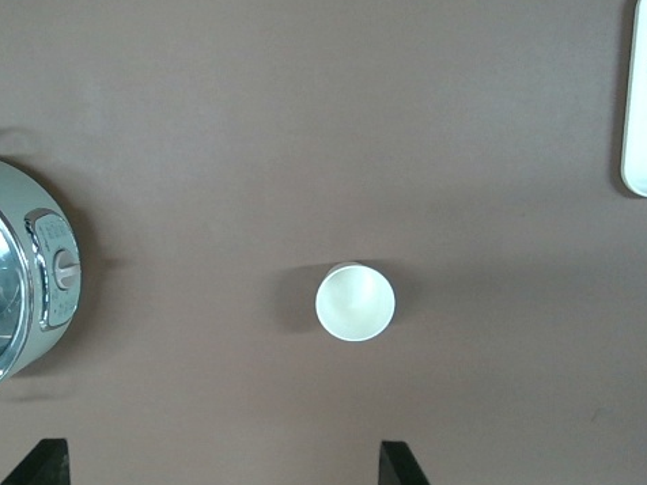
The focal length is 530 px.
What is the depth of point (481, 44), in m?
0.55
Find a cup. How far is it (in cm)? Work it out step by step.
Location: (354, 295)
Opposite edges: (320, 285), (389, 320)
Span in the image = √((389 − 320)² + (320 − 285)²) = 77 px
True span ≈ 7.6 cm
Depth = focal length × true span ÷ span in the image = 530 × 7.6 ÷ 77 = 52.3 cm
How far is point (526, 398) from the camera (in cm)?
61.4
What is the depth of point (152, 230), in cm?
60.1
